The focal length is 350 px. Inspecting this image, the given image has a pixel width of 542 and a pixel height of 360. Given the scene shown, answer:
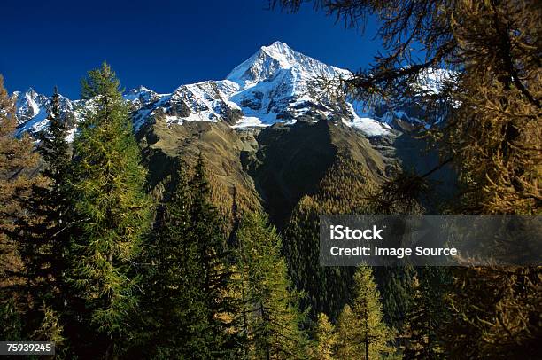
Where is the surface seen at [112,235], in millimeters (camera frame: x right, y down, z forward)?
(-4976, 1732, 10828)

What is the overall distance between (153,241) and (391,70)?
43.0 ft

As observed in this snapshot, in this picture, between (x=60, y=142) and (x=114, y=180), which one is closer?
(x=114, y=180)

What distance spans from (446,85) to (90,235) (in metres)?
10.8

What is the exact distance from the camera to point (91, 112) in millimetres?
11453

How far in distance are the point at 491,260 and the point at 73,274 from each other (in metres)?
11.1

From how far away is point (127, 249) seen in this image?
1112 cm

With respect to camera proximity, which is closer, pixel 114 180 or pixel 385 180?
pixel 385 180

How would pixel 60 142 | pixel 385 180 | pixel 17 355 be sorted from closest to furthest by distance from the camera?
pixel 385 180 → pixel 17 355 → pixel 60 142

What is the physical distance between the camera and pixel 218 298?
53.6ft

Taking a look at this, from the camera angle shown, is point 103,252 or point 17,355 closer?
point 17,355

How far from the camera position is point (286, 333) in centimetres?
1997

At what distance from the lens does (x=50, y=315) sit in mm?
11727

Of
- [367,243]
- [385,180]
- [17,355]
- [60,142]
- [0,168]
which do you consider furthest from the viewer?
[0,168]

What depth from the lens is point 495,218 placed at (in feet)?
14.2

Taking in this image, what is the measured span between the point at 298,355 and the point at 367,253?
14365 millimetres

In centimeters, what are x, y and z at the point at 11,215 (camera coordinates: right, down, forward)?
(-1340, 180, 1783)

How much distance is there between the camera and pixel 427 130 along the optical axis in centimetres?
511

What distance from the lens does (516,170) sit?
4.40 metres

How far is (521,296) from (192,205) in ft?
46.2

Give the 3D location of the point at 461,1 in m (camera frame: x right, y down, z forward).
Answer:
(1.96, -1.83, 3.55)

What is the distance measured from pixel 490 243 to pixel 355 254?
399cm

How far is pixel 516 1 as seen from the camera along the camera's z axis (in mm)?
3229
